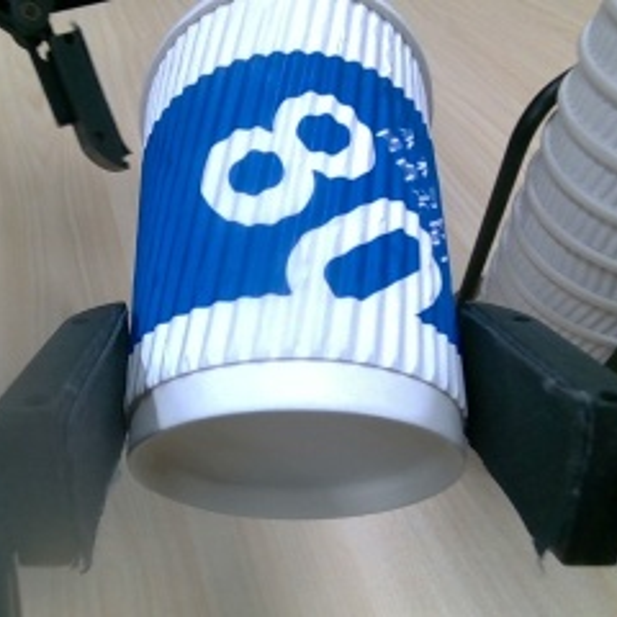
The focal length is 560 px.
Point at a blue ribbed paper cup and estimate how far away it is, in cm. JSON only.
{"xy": [294, 379], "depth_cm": 7.0}
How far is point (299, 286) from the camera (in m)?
0.07
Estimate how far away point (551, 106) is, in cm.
17.6
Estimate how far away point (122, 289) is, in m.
0.31
